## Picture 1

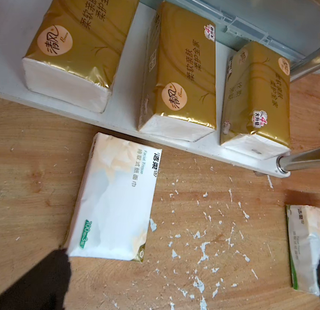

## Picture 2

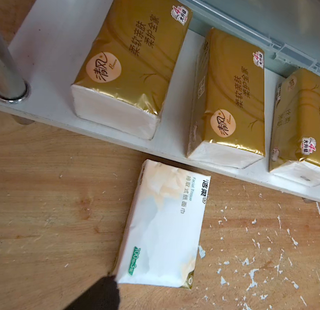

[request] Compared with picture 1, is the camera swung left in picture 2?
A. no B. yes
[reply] B
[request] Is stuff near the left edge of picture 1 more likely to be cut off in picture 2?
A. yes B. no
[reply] B
